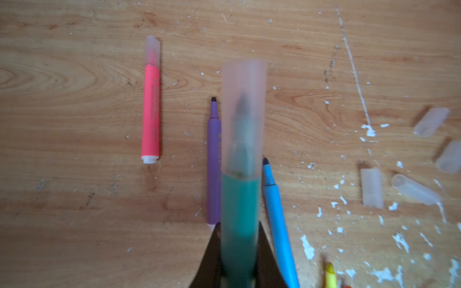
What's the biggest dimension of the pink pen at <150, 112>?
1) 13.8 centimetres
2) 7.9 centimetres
1
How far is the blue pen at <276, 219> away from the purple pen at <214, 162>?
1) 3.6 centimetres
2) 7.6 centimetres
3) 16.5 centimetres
2
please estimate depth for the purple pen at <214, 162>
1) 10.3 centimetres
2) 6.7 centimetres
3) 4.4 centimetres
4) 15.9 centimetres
4
